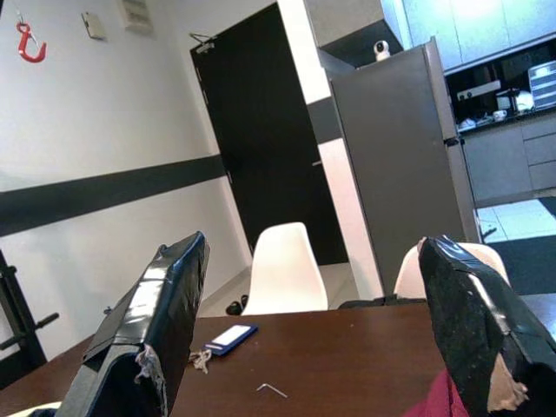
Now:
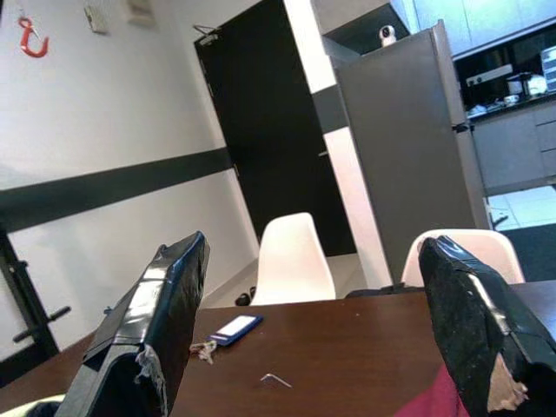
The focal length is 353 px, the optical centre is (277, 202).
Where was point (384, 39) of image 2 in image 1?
[378, 54]
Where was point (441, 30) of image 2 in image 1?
[434, 47]
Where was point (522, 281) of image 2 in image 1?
hidden
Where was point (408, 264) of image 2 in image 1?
[401, 276]
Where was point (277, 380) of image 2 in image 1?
[273, 390]
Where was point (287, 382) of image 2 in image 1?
[284, 392]
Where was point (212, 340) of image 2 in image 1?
[207, 349]
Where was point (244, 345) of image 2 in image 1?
[239, 355]
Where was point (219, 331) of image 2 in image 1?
[214, 340]
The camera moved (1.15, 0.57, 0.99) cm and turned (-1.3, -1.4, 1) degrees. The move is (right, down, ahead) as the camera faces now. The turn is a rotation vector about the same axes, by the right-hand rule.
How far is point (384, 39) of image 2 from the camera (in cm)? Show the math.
Same point in image 1: (378, 54)
Lens distortion: small
Corrected for the turn = (378, 54) rotated by (1.3, 1.4, -1) degrees = (386, 42)
Shift in y = 42 − 39 = 3 px, too small to triangulate
Depth ≈ 156.2 cm
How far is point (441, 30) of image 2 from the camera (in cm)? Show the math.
Same point in image 1: (434, 47)
Lens distortion: small
Corrected for the turn = (434, 47) rotated by (1.3, 1.4, -1) degrees = (443, 33)
Shift in y = 33 − 30 = 3 px, too small to triangulate
Depth ≈ 144.6 cm
